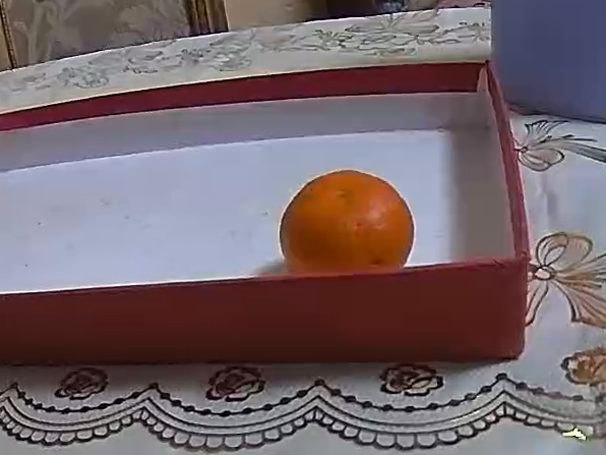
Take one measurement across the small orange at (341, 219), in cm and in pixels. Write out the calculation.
True span ≈ 4.2 cm
Endpoints: (281, 223), (411, 216)
Span in pixels = sqrt((411 - 281)^2 + (223 - 216)^2) = 130 px
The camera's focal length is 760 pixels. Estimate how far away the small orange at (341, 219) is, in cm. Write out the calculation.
Depth = focal length * true span / span in pixels = 760 * 4.2 / 130 = 24.6 cm
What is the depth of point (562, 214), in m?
0.297
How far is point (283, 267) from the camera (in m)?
0.275
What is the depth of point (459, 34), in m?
0.559
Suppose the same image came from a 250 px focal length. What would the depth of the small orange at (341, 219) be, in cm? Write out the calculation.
Depth = focal length * true span / span in pixels = 250 * 4.2 / 130 = 8.1 cm
